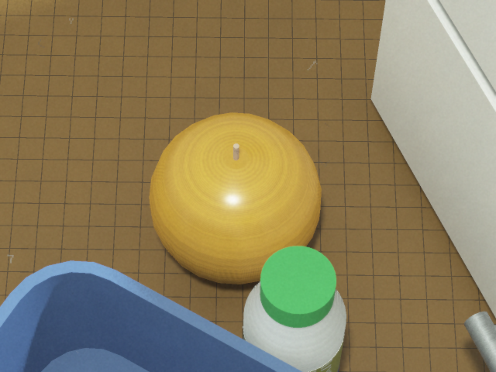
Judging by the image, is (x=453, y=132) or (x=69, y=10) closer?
(x=453, y=132)

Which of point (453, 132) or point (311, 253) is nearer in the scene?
point (311, 253)

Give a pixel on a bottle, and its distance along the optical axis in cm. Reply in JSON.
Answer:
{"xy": [297, 311], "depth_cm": 62.0}

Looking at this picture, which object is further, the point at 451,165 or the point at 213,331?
the point at 451,165

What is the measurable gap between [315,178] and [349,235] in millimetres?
55

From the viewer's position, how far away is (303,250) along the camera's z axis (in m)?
0.634

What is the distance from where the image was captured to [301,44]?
0.816m

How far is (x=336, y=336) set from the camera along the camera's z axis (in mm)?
648

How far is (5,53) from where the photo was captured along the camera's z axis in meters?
0.811

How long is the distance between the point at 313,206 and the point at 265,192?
2.9 centimetres

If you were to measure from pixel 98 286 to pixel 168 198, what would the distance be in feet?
0.190

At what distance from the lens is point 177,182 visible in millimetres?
701

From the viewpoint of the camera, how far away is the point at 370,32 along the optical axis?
2.691 ft

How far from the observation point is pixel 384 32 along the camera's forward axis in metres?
0.738

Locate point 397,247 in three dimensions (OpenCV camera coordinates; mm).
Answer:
(71, 29, 759)

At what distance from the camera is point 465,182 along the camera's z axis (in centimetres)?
70.7

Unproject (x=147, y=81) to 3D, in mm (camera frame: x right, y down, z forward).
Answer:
(-51, -53, 803)

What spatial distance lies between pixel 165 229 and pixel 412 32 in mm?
140
